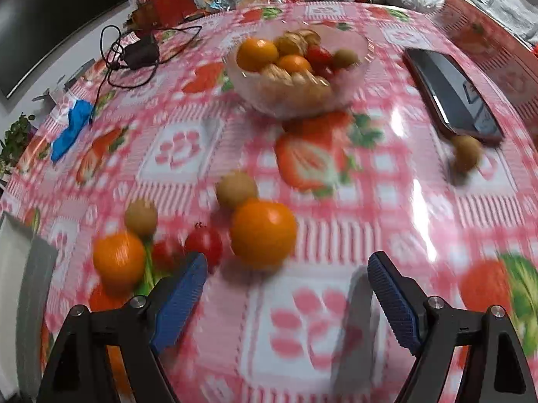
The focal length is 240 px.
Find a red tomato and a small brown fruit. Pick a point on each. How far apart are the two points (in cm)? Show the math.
Red tomato: at (204, 243), depth ~ 12.2 cm
Small brown fruit: at (465, 155), depth ~ 13.1 cm
Difference in the image plane ~ 18.0 cm
Depth difference = 13.1 - 12.2 = 0.9 cm
Total distance = sqrt(difference in the image plane**2 + depth difference**2) = sqrt(18.0**2 + 0.9**2) = 18.0 cm
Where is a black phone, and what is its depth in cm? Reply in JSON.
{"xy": [453, 95], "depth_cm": 17.6}
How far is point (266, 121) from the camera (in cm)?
19.3
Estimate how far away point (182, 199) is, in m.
0.161
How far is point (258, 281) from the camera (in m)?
0.123
